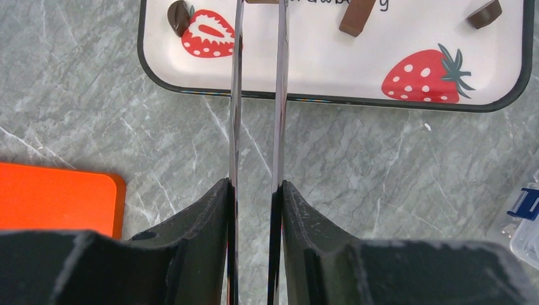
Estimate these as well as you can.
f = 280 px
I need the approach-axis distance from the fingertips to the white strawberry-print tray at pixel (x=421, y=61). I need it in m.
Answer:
About 0.15 m.
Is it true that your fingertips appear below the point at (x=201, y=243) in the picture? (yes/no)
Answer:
No.
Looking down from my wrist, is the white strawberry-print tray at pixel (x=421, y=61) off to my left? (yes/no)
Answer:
No.
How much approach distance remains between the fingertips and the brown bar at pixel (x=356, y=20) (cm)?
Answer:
About 17 cm.
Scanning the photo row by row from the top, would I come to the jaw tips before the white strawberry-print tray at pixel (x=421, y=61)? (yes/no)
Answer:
No.
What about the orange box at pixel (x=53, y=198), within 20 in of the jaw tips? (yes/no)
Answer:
Yes.
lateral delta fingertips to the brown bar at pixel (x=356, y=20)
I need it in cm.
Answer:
8 cm to the right.
